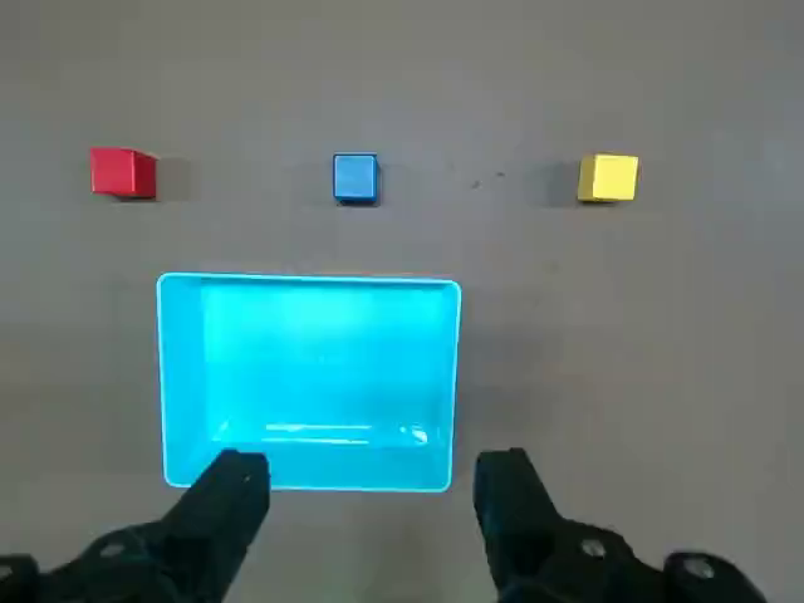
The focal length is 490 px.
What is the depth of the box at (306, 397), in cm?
58.0
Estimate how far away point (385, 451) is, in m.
0.627
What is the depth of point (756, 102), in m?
0.590
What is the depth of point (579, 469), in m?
0.656
